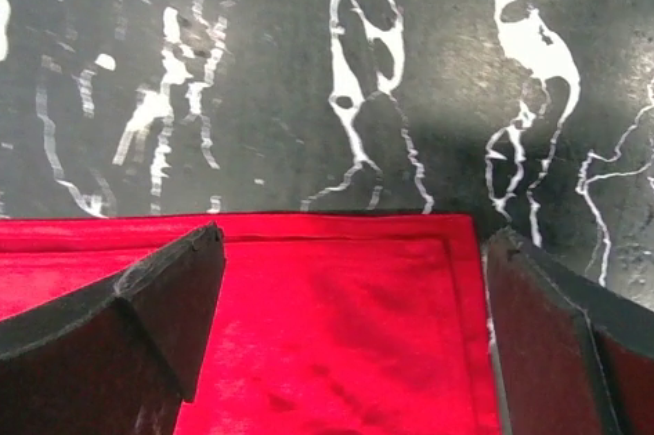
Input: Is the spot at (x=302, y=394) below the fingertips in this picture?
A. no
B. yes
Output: B.
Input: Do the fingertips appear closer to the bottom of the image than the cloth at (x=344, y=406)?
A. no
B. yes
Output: A.
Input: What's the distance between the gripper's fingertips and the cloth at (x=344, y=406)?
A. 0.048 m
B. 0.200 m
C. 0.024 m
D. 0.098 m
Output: D.
